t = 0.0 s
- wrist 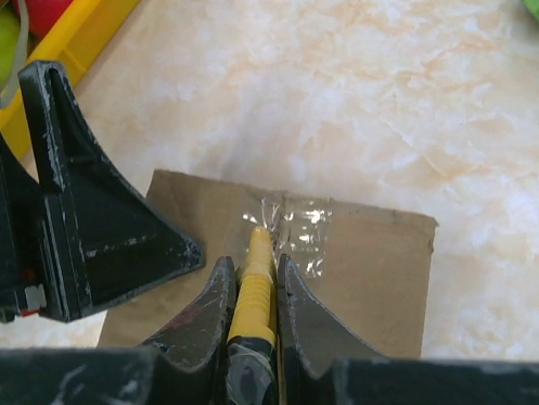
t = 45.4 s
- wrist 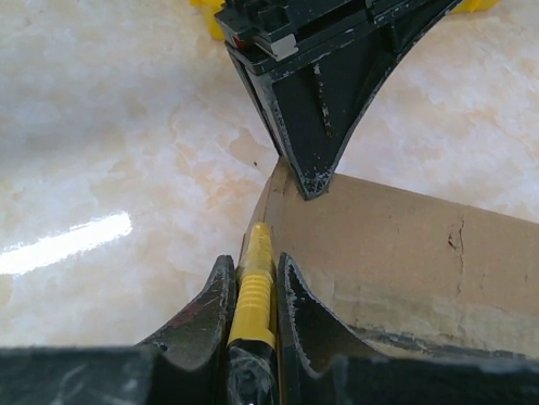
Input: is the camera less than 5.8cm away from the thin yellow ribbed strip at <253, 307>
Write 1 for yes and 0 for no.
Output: 0
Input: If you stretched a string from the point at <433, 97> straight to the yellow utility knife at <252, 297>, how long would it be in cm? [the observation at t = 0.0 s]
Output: About 31.8cm.
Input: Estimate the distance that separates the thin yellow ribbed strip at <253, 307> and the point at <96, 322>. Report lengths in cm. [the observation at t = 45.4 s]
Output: About 21.3cm.
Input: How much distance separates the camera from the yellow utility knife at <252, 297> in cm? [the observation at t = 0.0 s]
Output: About 10.5cm.
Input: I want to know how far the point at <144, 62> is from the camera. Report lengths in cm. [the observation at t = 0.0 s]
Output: About 41.1cm.
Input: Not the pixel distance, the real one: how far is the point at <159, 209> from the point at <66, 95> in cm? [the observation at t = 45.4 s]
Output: About 12.5cm.
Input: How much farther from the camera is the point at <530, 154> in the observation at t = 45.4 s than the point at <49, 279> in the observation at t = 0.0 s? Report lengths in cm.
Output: 24.7cm.
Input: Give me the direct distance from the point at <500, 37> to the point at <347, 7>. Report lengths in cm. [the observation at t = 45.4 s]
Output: About 41.1cm.
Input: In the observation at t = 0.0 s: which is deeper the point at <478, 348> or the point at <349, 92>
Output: The point at <349, 92>.
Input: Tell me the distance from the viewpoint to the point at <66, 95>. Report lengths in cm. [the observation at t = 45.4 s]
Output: About 34.3cm.
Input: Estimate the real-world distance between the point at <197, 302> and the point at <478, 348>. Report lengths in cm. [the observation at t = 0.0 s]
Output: About 26.6cm.
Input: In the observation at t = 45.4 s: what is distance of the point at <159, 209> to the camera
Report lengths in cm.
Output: About 31.6cm.
